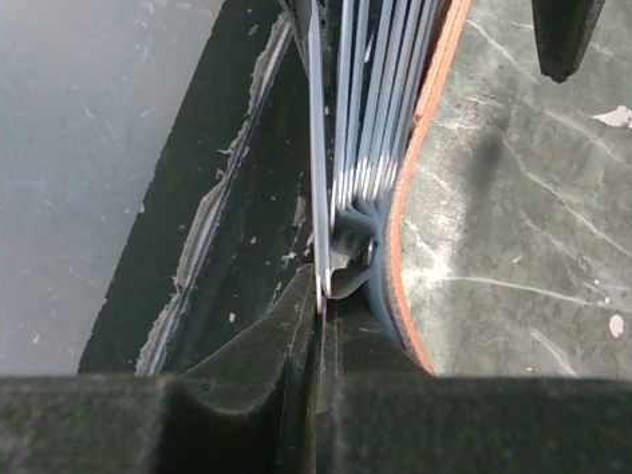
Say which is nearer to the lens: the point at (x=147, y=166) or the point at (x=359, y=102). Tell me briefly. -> Looks like the point at (x=359, y=102).
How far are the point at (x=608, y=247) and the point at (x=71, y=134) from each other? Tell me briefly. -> Straight line: 13.1 inches.
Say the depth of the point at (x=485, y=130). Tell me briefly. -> 10.5 inches from the camera.
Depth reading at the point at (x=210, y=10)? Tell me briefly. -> Somewhere near 14.2 inches.
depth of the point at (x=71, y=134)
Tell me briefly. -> Estimated at 15.5 inches.
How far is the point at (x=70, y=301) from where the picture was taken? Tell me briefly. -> It's about 14.0 inches away.
